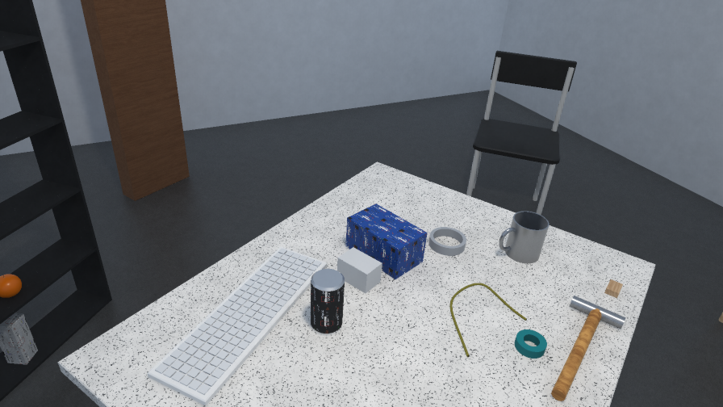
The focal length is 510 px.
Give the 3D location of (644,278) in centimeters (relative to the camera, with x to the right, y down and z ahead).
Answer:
(69.4, 18.3, 124.7)

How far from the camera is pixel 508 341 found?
1.042 metres

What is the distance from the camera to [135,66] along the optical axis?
2.559m

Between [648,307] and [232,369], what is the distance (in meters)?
2.109

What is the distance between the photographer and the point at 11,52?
1.654 m

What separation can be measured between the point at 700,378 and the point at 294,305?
1797mm

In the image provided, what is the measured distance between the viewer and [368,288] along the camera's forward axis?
1141 mm

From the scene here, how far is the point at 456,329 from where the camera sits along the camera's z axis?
3.480 ft

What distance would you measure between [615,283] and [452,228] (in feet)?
1.325

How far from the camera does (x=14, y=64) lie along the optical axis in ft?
5.498

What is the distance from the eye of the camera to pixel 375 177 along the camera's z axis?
1.603m

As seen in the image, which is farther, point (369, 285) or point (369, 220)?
point (369, 220)

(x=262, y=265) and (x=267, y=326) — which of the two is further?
(x=262, y=265)

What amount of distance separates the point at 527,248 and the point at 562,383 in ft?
1.266

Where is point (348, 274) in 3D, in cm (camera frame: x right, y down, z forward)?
(-3.0, 16.0, 115.3)

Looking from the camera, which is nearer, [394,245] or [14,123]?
[394,245]

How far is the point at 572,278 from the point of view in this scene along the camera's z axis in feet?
4.038
